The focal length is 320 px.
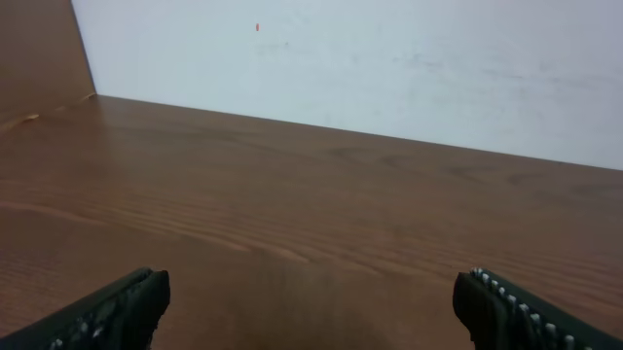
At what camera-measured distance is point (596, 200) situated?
47.7 centimetres

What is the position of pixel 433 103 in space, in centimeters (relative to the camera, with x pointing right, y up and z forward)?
(21.6, 13.0, 56.9)

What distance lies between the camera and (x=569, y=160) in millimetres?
583

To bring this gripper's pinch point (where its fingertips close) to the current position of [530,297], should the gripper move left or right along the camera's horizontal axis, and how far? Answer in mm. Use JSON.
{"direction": "right", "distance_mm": 52}

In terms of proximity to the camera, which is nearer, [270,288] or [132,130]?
[270,288]

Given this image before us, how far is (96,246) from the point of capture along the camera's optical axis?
31.6cm

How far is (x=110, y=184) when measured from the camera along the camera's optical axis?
0.407m

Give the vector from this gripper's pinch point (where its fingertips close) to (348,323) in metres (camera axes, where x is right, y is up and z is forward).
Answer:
(0.030, -0.093, 0.175)

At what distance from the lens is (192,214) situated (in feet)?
1.217

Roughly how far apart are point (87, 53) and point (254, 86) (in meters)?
0.346

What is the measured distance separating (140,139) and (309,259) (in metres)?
0.366

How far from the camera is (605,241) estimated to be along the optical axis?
0.394 meters

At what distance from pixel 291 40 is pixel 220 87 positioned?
0.552 feet

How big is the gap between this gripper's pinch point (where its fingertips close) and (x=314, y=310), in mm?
201

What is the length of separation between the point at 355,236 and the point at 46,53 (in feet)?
2.038

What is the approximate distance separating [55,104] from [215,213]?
1.482ft

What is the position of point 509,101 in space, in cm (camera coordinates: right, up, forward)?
(34.2, 13.0, 54.9)

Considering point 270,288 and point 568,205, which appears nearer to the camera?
point 270,288

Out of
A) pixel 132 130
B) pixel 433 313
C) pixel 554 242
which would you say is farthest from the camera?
pixel 132 130

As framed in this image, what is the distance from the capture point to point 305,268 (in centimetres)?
31.7

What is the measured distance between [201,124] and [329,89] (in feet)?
0.808

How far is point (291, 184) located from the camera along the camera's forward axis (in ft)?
1.453

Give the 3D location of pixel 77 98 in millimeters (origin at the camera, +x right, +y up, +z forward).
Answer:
(-471, 153, 623)

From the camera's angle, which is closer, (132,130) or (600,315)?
(600,315)

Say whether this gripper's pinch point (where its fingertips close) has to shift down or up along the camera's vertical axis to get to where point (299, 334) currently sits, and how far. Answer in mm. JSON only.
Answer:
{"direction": "down", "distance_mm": 97}

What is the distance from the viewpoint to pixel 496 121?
0.568m

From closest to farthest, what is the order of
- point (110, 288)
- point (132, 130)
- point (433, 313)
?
point (110, 288)
point (433, 313)
point (132, 130)
